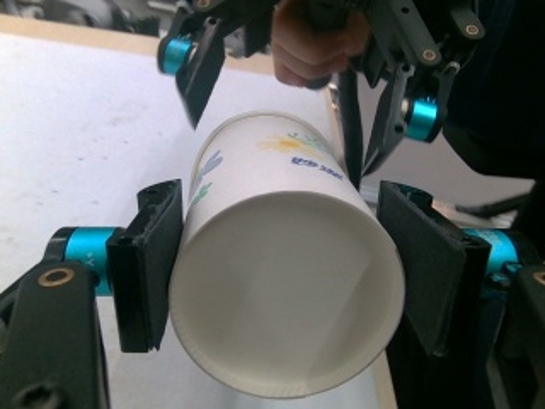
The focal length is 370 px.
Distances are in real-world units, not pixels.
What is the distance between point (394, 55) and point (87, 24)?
186.8cm

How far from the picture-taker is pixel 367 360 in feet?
0.284

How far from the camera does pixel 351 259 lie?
0.266 feet

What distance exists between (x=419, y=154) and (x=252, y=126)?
55.87 inches

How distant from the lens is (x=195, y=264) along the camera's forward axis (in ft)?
0.259

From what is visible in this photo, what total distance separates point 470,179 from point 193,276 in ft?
4.758

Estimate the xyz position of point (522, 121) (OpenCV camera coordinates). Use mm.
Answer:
(185, -62, 287)

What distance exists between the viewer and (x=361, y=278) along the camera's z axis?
82 mm

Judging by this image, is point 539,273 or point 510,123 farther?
point 510,123

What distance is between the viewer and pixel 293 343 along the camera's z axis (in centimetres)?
8.5

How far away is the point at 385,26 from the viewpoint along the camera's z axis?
161 mm

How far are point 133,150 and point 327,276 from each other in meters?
0.278

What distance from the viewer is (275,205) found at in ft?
0.250

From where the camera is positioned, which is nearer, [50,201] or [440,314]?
[440,314]

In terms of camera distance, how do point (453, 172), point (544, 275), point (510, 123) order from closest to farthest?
point (544, 275), point (510, 123), point (453, 172)

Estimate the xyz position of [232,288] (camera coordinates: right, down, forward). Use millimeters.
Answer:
(-9, 18, 81)

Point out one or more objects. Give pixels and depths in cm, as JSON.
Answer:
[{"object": "cup", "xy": [286, 282], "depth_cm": 8.1}]

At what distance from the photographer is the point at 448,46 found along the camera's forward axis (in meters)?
0.156
